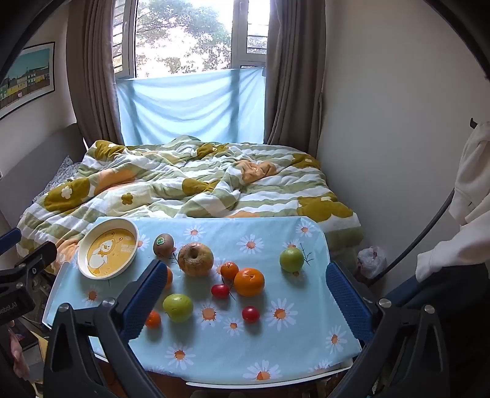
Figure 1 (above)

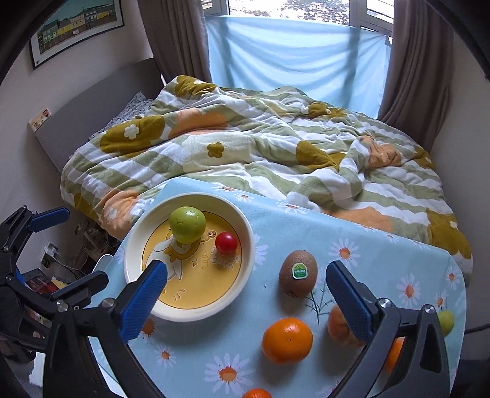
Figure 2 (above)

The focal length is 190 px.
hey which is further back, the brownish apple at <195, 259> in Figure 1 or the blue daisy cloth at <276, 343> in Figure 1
The more distant is the brownish apple.
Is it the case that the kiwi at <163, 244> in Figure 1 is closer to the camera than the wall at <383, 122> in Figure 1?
Yes
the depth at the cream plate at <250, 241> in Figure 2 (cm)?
Roughly 24.5 centimeters.
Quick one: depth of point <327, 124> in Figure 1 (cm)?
Its depth is about 115.6 centimeters.
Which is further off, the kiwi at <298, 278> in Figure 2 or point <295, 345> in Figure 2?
Probably the kiwi at <298, 278> in Figure 2.
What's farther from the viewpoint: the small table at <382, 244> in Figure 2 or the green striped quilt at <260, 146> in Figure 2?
Looks like the green striped quilt.
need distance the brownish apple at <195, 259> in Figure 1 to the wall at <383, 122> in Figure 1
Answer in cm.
About 92.8 centimeters.
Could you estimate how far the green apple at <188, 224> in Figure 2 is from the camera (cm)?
I'd say 24.8 centimeters.
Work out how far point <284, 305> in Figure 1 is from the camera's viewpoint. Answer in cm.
I'd say 33.0 centimeters.
